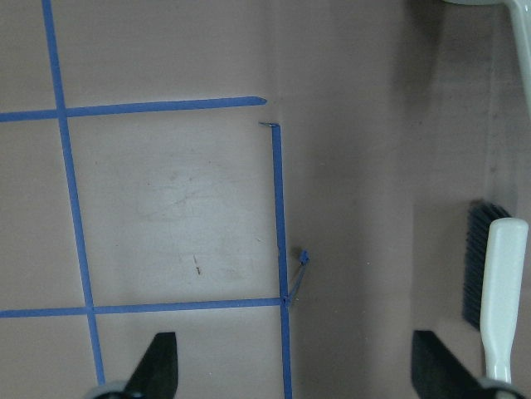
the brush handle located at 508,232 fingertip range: 33 cm.
